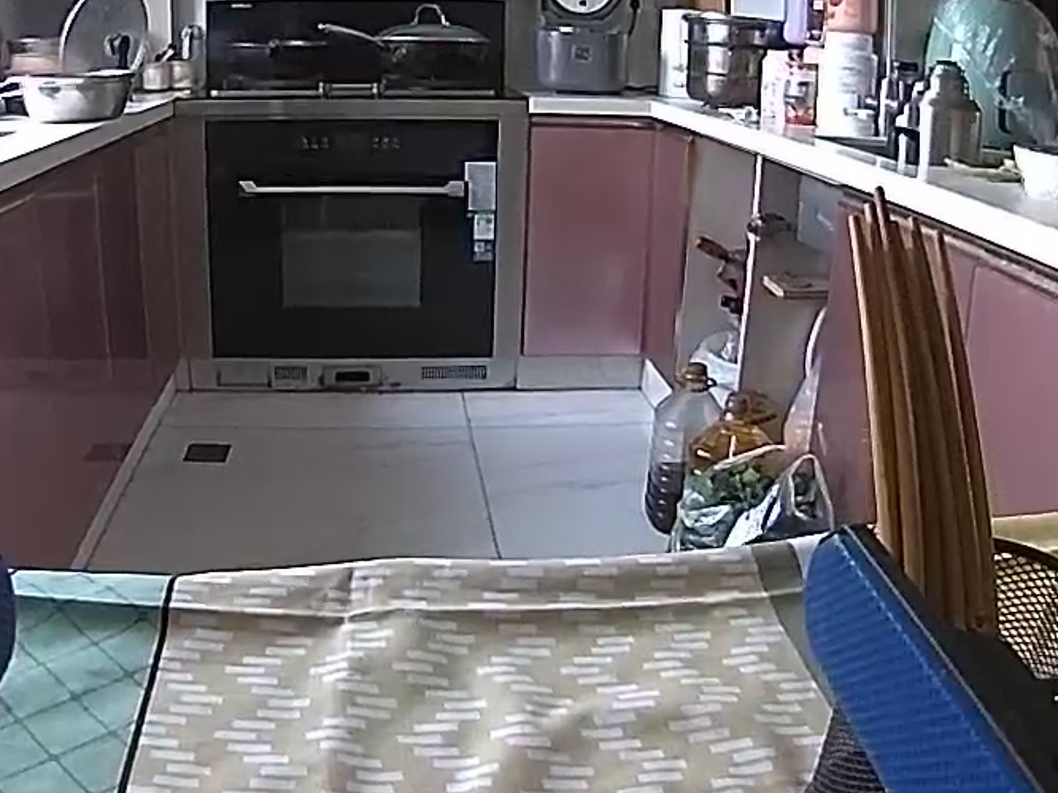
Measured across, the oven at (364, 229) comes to 2.7 feet.
